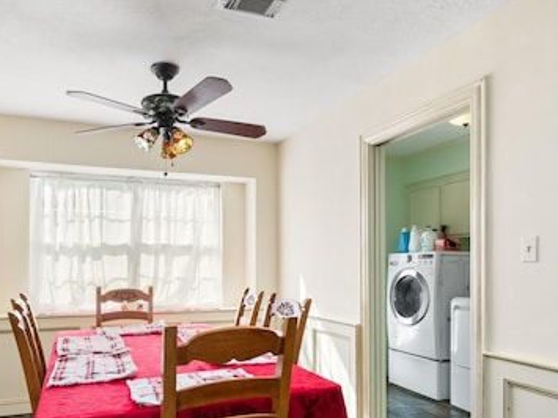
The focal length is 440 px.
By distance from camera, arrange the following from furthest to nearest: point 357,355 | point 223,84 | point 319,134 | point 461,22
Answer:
point 319,134
point 357,355
point 461,22
point 223,84

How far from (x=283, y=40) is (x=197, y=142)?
6.04 feet

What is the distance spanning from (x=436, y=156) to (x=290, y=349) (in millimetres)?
4095

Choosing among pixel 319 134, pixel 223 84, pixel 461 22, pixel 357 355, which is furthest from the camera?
pixel 319 134

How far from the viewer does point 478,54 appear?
2439 mm

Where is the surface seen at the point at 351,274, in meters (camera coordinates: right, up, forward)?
(0.51, -0.49, 3.25)

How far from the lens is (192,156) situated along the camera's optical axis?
4.10 m

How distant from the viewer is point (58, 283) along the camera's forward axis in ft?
12.4

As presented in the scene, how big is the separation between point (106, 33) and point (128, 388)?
179 centimetres

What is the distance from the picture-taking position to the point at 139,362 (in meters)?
1.97

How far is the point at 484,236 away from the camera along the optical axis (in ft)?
7.55

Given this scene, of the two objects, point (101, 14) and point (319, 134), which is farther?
point (319, 134)

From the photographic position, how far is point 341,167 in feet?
11.3

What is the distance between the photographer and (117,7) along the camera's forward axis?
6.89 feet

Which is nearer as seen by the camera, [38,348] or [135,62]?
[38,348]

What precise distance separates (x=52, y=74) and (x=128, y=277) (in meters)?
2.01

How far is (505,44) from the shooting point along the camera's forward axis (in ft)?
7.60

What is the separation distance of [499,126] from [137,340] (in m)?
2.24

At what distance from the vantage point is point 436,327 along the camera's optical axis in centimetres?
393

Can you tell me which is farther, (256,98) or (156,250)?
(156,250)

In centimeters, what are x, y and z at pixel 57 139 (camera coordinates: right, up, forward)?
(-186, 58, 359)

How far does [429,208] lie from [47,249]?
3.91 metres

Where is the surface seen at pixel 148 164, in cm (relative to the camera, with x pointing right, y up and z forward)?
(-118, 39, 390)
